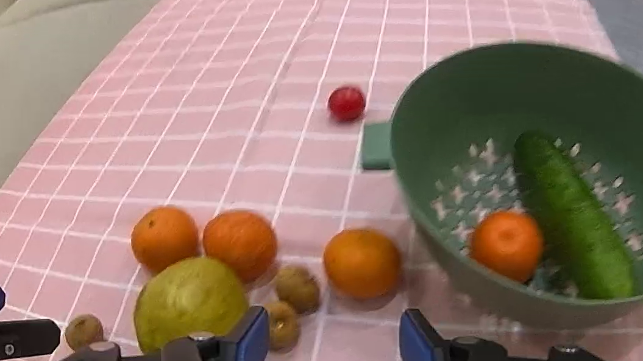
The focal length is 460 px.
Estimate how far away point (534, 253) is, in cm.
23.6
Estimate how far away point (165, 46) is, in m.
0.520
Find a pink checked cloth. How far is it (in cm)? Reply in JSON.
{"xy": [205, 114], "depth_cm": 40.9}
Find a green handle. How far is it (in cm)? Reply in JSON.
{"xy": [377, 153], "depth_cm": 22.8}
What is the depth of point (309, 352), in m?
0.252
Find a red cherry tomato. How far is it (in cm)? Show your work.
Position in the image: (347, 103)
Edges: (328, 103), (365, 103)
Size in the image = 365 - 328 = 37 px
Physical size: about 3.0 cm
Depth = focal length * physical size / size in the image = 460 * 3.0 / 37 = 37.3 cm
